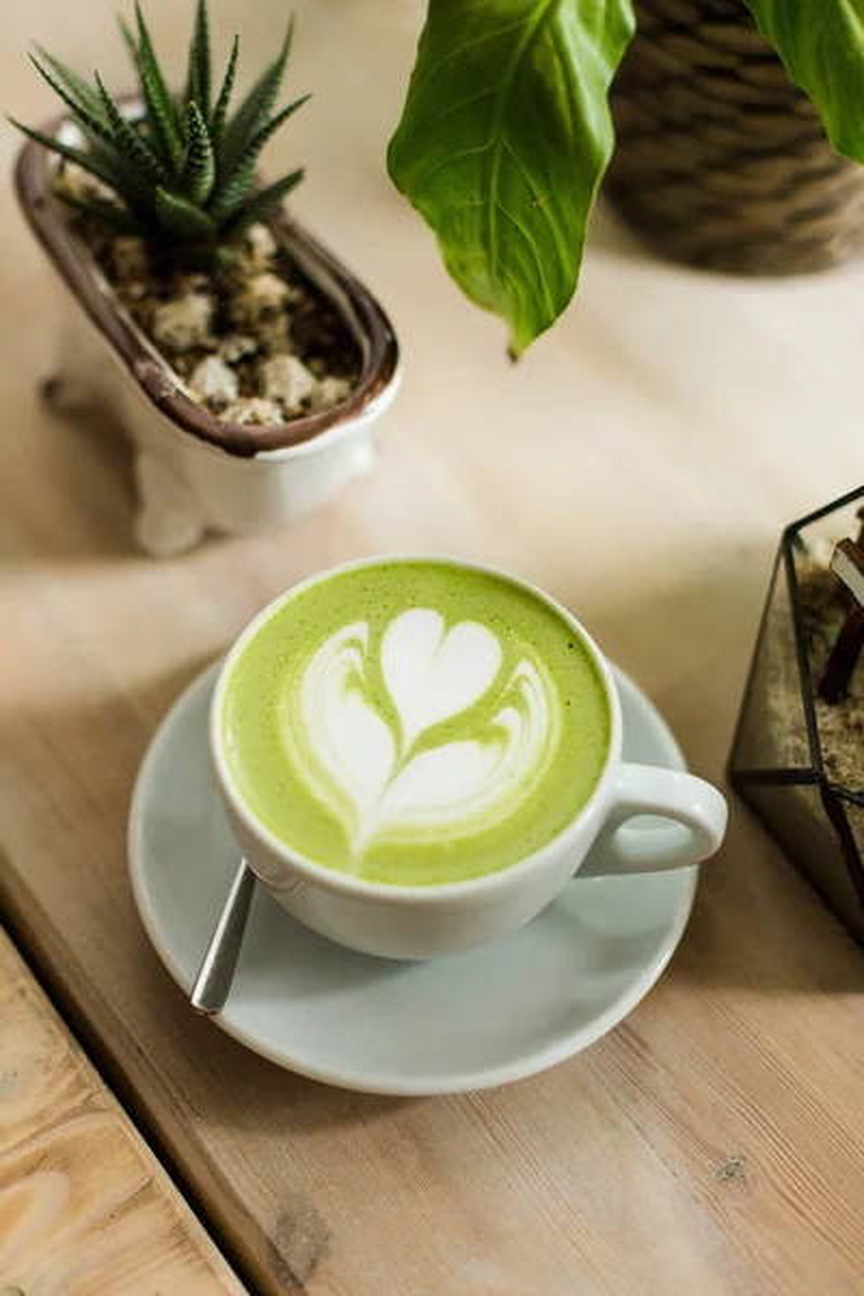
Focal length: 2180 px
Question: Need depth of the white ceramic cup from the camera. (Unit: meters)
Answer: Around 0.550 m

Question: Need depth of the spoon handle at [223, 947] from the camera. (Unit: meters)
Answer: Around 0.592 m

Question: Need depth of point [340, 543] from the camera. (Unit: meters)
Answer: Around 0.720 m

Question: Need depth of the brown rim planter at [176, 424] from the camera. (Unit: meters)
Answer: Around 0.656 m

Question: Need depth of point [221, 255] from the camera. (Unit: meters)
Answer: Around 0.687 m

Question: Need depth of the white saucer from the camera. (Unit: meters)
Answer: Around 0.594 m

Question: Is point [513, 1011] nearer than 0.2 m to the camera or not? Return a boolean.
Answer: False

